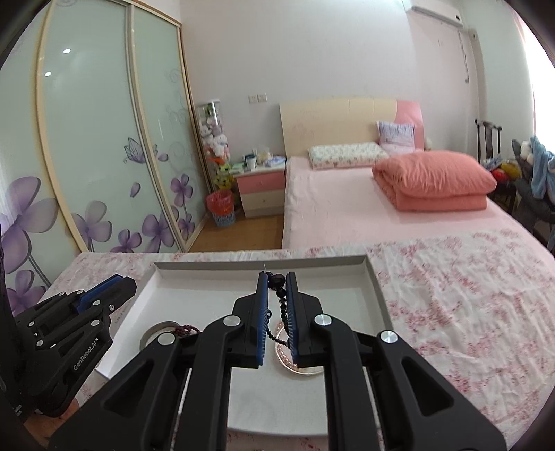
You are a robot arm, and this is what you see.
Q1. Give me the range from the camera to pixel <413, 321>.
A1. around 0.19 m

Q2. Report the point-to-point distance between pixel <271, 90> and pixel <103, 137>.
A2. around 1.54 m

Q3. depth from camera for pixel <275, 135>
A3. around 2.00 m

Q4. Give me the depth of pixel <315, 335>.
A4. around 0.07 m

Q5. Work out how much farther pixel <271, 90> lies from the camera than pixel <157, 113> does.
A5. around 0.45 m

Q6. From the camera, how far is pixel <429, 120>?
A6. around 1.72 m

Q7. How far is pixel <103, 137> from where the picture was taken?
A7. around 0.85 m

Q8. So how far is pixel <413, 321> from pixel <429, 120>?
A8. around 2.51 m

